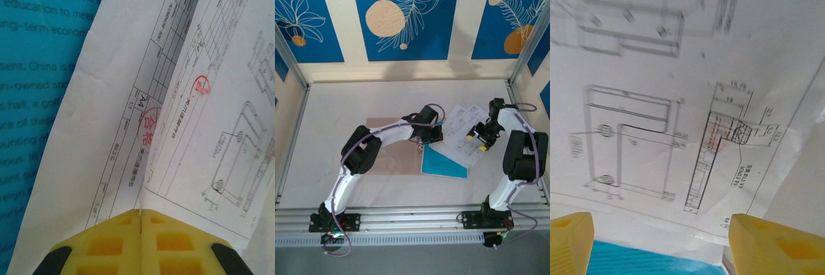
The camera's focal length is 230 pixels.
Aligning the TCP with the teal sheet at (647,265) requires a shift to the left.
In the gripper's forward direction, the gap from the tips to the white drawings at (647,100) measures 4.6 cm.
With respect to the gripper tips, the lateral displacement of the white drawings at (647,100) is 0.7 cm left.
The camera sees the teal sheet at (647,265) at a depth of 21.4 cm.
